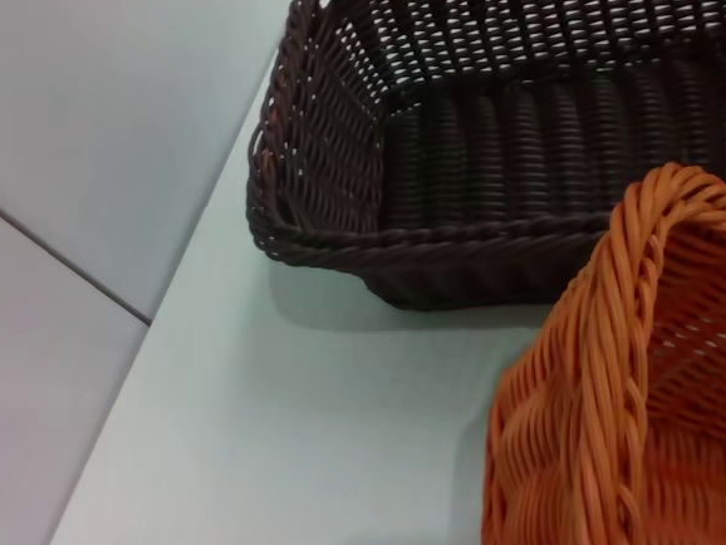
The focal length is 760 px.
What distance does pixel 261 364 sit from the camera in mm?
435

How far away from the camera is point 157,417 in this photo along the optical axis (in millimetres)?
442

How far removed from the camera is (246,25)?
0.55 m

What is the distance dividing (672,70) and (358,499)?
0.984 feet

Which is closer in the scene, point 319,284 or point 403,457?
point 403,457

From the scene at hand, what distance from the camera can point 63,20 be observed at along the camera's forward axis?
0.40m

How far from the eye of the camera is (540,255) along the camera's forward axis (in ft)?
1.01

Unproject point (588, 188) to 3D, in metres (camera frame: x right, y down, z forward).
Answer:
(0.125, -0.046, 0.427)

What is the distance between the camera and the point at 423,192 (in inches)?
18.63

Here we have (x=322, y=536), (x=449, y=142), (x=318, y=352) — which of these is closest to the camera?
(x=322, y=536)

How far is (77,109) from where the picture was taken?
16.19 inches

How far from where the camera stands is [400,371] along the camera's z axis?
0.40m

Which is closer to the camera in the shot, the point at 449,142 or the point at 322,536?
the point at 322,536

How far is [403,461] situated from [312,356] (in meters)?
0.08

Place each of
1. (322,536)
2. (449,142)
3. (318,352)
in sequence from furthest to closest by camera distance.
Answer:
(449,142) → (318,352) → (322,536)

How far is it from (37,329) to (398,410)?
196 mm

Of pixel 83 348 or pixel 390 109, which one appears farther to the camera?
pixel 390 109

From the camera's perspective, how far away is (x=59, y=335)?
1.392 feet

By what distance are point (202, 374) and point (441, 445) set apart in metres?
0.15

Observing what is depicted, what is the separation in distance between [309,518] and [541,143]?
0.821 feet

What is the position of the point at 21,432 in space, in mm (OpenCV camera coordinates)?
(-179, 84, 406)

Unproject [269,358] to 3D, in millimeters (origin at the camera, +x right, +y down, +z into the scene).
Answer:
(-53, 49, 436)

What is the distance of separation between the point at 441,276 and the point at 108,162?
0.687ft
